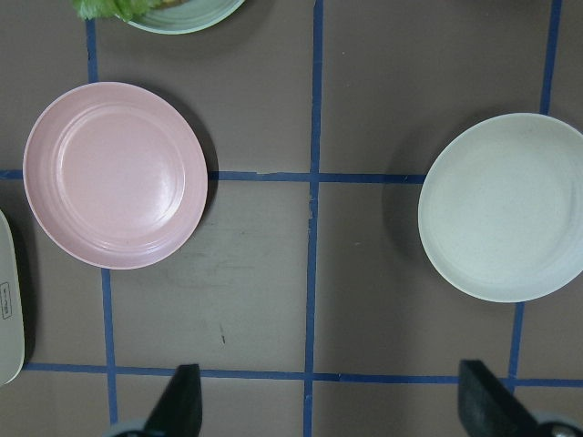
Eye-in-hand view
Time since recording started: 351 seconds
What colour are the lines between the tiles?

Dark blue

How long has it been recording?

It has been recording for 351 seconds.

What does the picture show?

A top-down view of a tiled surface with a pink plate on the left, a whitish plate on the right, part of another plate with something leafy at the top, and dark gripper fingers at the bottom.

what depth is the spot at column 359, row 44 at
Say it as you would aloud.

Four hundred forty-six millimetres

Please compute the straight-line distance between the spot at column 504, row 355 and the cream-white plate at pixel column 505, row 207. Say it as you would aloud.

One hundred eighty-eight millimetres

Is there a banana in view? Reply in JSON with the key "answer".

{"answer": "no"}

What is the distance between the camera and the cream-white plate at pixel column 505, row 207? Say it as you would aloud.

Four hundred sixty-nine millimetres

